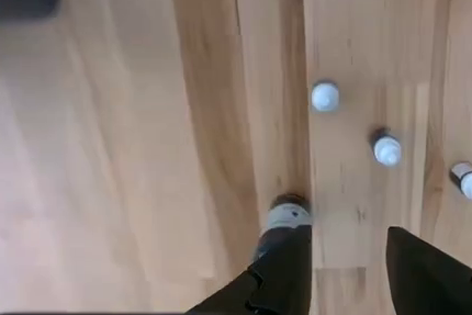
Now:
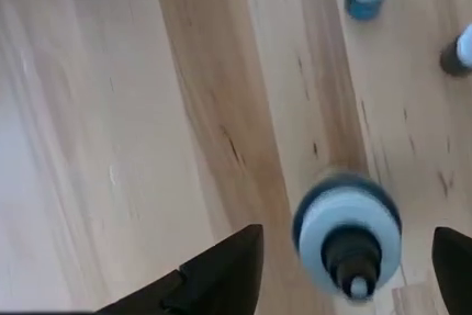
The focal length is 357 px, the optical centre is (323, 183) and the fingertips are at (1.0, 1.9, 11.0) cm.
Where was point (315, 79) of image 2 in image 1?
[285, 141]
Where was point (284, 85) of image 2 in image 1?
[264, 139]
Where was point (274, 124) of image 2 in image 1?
[254, 162]
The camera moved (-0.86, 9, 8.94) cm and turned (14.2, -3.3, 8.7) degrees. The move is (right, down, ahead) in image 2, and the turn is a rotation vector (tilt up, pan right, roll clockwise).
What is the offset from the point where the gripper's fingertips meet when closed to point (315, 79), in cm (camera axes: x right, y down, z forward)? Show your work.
Match in image 1: (285, 141)
Lens distortion: small
With the camera's turn undone = (285, 141) rotated by (-14.2, 3.3, -8.7) degrees = (306, 234)
Shift in y = 234 − 79 = 155 px
Pixels from centre = 234 − 183 = 51 px
Depth = (focal length × move down − pixels from centre × move ahead) / shift = (357 × 9 − 51 × 8.94) / 155 = (3213 − 455.94) / 155 = 2757.06 / 155 = 17.8 cm
Right of the camera = (x − centre x) × depth / focal length = (315 − 323) × 17.8 / 357 = -0.4 cm
Down from the camera = (y − centre y) × depth / focal length = (79 − 183) × 17.8 / 357 = -5.2 cm
From the fingertips = (right, down, depth) − fingertips = (-0.4, -5.2, 17.8) − (1.0, 1.9, 11.0) = (-1.4, -7.1, 6.8) cm
Between the fingers? no
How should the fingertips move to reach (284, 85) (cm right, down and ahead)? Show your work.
Match in image 1: (264, 139)
Lens distortion: small
With the camera's turn undone = (264, 139) rotated by (-14.2, 3.3, -8.7) degrees = (286, 235)
Shift in y = 235 − 85 = 150 px
Pixels from centre = 235 − 183 = 52 px
Depth = (focal length × move down − pixels from centre × move ahead) / shift = (357 × 9 − 52 × 8.94) / 150 = (3213 − 464.88) / 150 = 2748.12 / 150 = 18.3 cm
Right of the camera = (x − centre x) × depth / focal length = (284 − 323) × 18.3 / 357 = -2.0 cm
Down from the camera = (y − centre y) × depth / focal length = (85 − 183) × 18.3 / 357 = -5.0 cm
From the fingertips = (right, down, depth) − fingertips = (-2.0, -5.0, 18.3) − (1.0, 1.9, 11.0) = (-3.0, -6.9, 7.3) cm
Between the fingers? no
